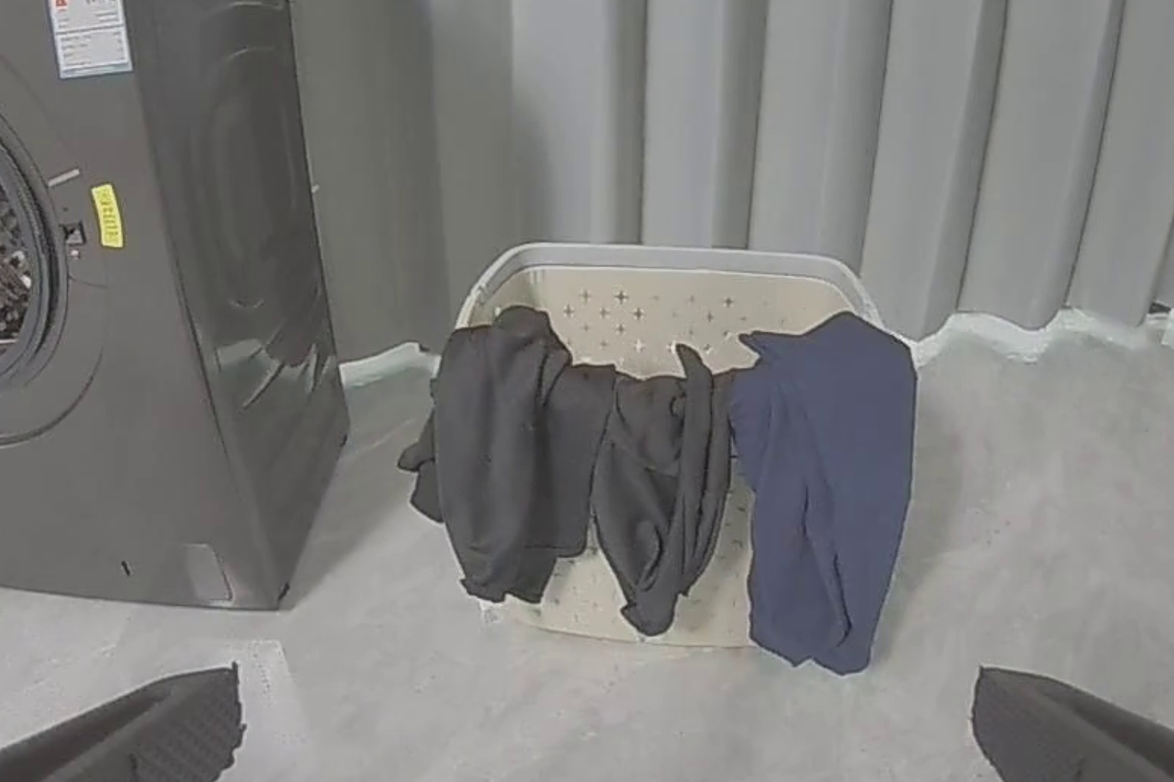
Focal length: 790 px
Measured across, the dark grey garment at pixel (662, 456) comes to 10.8cm.
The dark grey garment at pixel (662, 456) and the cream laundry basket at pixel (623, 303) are 27.9cm apart.
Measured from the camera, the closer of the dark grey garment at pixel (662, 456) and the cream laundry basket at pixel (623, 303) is the dark grey garment.
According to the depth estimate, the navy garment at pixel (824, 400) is 58.7cm from the camera.
